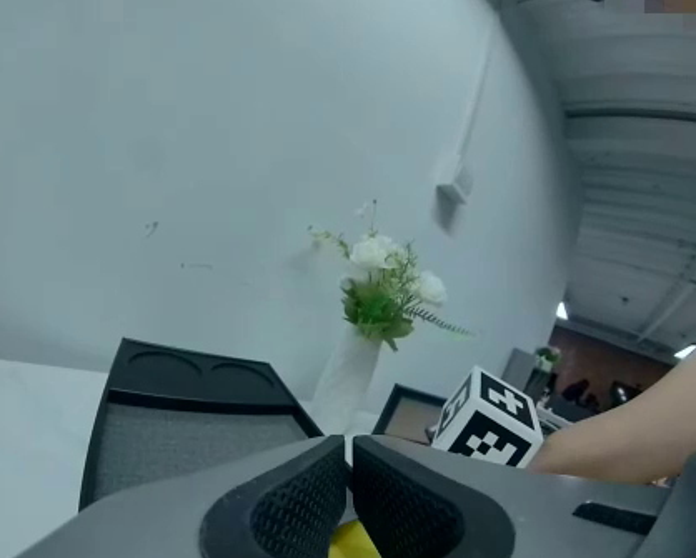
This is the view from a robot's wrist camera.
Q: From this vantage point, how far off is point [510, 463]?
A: Maybe 5.2 inches.
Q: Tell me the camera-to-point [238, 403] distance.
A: I'd estimate 8.8 inches.
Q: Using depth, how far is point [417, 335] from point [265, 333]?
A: About 16.2 inches apart.
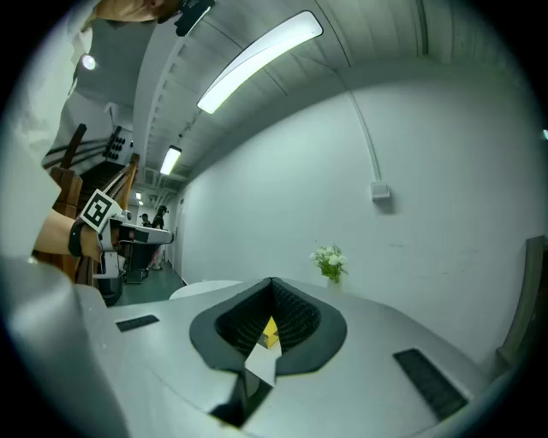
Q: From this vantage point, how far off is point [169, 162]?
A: Maybe 72.1 inches.
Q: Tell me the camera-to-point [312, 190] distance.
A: I'd estimate 31.1 inches.
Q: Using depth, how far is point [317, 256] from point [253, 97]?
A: About 68.7 inches apart.
